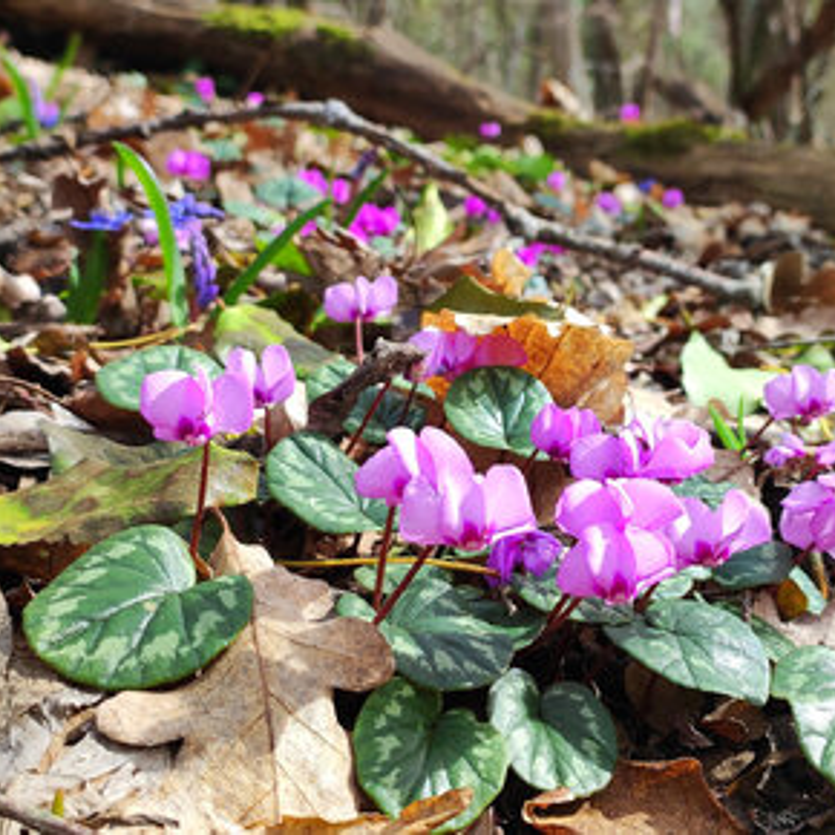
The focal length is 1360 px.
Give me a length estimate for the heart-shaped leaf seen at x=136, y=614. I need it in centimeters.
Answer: 4.2
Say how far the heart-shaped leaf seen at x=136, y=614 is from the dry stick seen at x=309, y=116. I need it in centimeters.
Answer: 29.7
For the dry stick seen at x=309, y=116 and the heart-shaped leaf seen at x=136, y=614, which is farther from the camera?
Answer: dry stick
